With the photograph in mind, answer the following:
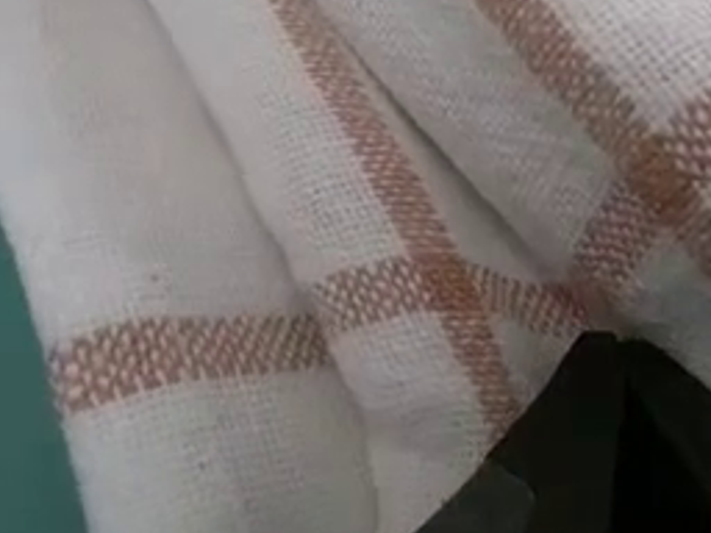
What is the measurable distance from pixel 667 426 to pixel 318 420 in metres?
0.046

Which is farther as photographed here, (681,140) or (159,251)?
(159,251)

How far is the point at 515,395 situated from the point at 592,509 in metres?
0.036

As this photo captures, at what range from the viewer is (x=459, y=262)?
0.350 feet

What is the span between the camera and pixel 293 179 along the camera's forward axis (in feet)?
0.375

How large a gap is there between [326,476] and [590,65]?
0.057 meters

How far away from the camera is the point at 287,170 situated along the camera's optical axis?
0.115 m

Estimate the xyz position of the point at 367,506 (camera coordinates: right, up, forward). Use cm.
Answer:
(0.2, -2.9, 11.0)

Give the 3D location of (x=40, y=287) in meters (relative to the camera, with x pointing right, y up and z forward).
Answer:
(-0.036, -0.002, 0.115)

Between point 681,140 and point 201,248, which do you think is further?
point 201,248

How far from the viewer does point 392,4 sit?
0.111 metres

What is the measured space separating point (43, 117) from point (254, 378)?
0.143 feet

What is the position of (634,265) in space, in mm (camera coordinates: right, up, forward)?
(30, 0, 94)

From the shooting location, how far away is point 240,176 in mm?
124

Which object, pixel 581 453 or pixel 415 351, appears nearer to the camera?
pixel 581 453

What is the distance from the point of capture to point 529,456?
2.96 inches

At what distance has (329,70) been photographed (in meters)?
0.117

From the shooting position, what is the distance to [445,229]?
108 mm

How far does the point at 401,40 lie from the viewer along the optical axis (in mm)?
111

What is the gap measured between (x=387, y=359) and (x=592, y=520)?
0.145 feet
